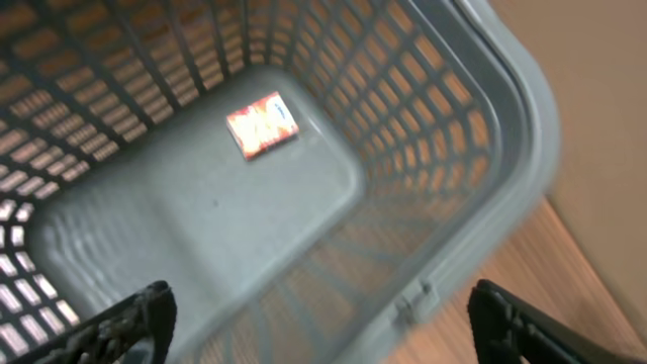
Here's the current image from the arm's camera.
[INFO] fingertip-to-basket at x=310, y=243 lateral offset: left 17 millimeters
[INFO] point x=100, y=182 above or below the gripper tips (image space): above
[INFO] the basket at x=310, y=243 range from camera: 421 millimeters
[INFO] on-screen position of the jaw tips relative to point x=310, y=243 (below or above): below
